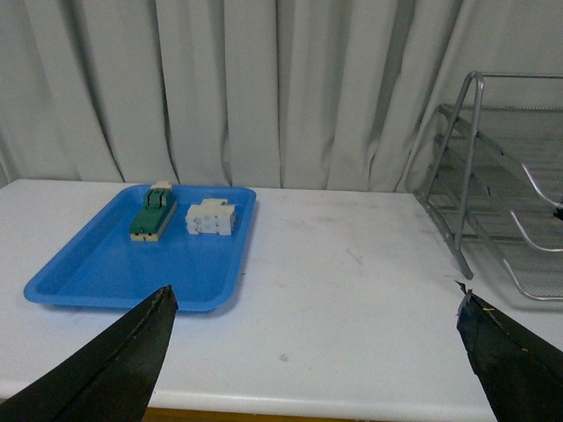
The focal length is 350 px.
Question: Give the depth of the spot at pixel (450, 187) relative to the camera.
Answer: 60.6 cm

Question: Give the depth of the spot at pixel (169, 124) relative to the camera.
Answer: 68.9 cm

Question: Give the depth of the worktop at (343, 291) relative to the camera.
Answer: 48.2 cm

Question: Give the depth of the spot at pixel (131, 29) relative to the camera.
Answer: 58.0 cm

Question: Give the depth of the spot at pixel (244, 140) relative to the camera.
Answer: 68.0 cm

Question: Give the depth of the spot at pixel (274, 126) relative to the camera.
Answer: 66.0 cm

